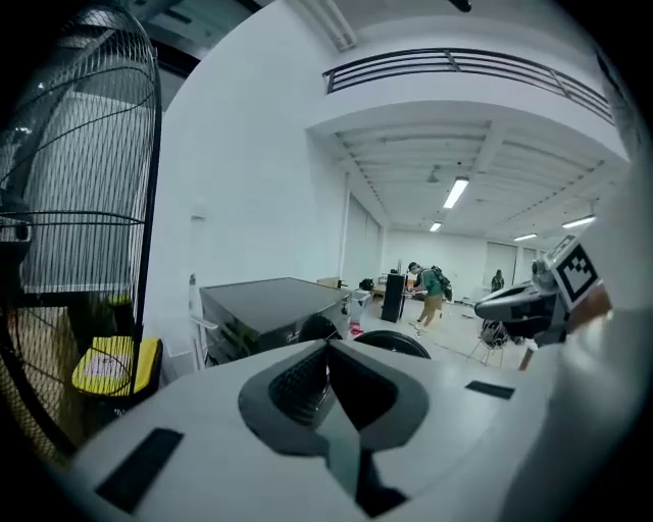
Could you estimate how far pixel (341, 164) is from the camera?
2.17 m
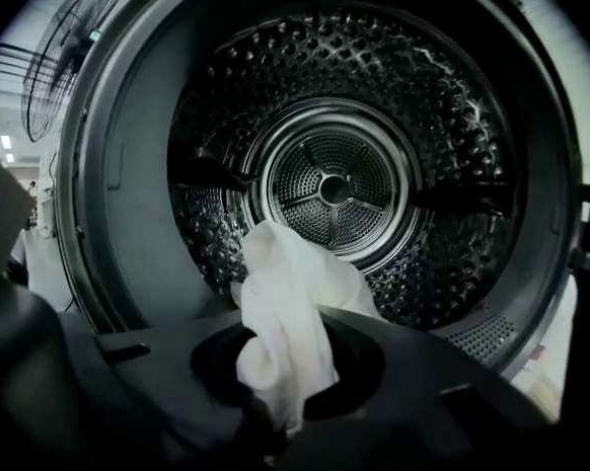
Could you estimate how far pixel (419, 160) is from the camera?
0.39 m
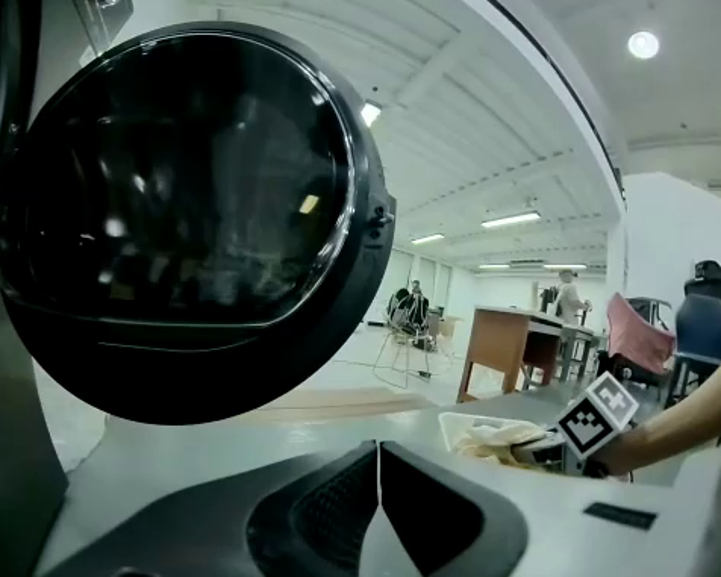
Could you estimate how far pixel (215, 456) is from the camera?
0.37 m
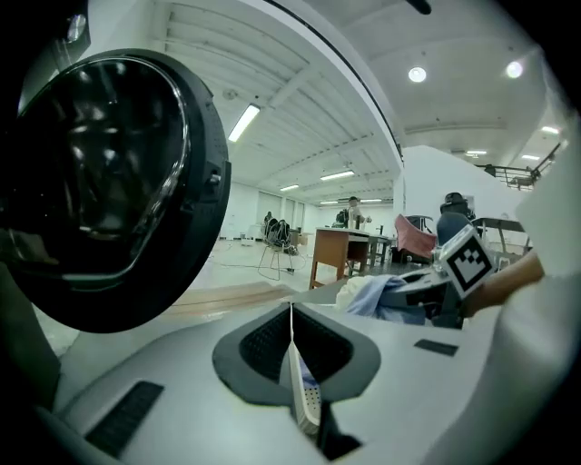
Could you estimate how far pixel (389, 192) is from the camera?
5.05 m
